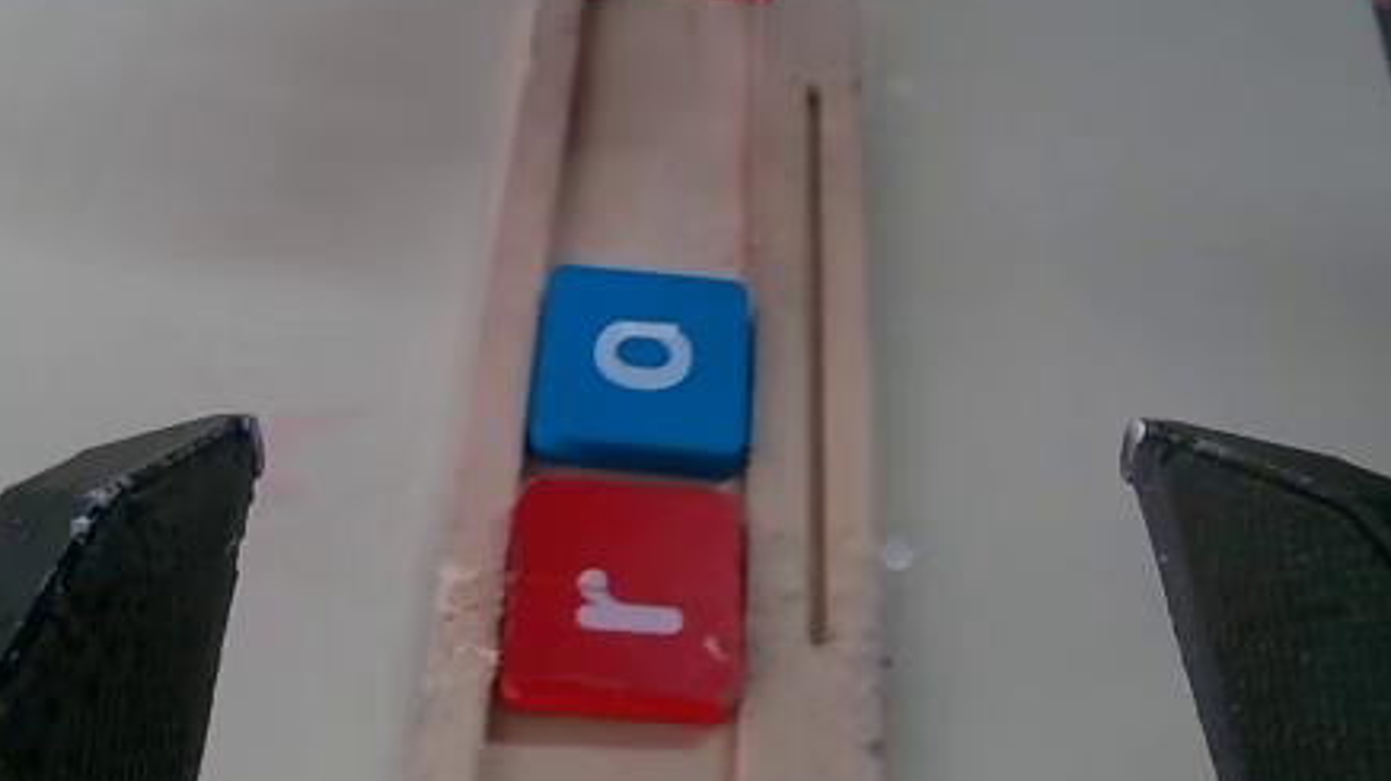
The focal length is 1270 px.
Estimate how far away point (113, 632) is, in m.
0.07
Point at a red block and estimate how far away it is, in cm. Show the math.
Pixel: (626, 572)
Edges: (507, 591), (740, 607)
Size in the image = sqrt((740 - 507)^2 + (607 - 591)^2) = 234 px
Actual size ≈ 3.1 cm
Depth = focal length * actual size / size in the image = 1270 * 3.1 / 234 = 16.8 cm
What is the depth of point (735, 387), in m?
0.18
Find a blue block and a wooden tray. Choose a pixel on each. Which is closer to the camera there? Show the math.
Blue block: at (639, 374), depth ≈ 18.5 cm
Wooden tray: at (684, 141), depth ≈ 22.0 cm
Comparison: 18.5 < 22.0
Closer: blue block
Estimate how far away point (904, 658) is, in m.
0.18
